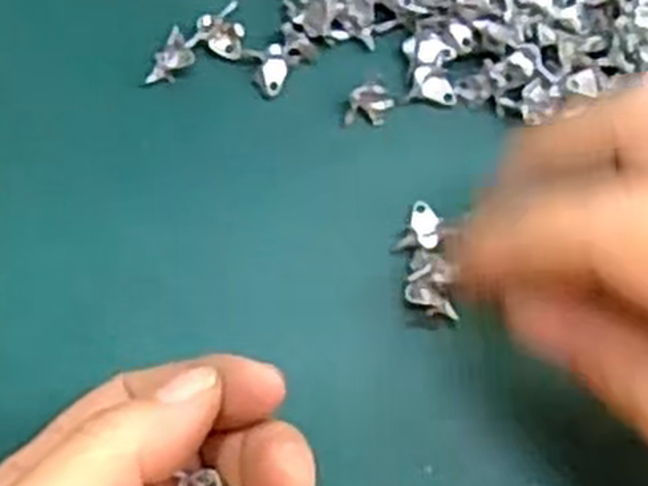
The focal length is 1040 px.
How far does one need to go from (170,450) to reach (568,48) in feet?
0.497

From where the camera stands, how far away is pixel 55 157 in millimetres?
275

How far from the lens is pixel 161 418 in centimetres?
21.5

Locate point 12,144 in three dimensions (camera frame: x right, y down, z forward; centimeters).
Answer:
(-8.5, -2.7, 27.4)

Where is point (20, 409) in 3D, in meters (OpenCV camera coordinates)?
(-0.076, 0.041, 0.257)

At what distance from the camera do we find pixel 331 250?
27.7cm

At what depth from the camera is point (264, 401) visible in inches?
9.01

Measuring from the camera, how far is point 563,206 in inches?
8.31

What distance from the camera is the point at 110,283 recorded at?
0.886 feet

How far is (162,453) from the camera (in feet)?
0.695

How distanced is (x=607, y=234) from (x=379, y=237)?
0.276 feet

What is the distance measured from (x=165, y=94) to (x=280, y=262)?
0.056 meters

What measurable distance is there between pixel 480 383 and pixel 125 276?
0.094 metres

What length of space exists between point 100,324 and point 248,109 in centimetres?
7.1

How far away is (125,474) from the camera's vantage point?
0.675 ft

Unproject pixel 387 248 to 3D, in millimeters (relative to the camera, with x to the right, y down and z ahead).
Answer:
(16, 1, 277)

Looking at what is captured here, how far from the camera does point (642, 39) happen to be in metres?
0.282

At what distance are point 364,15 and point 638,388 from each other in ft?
0.410
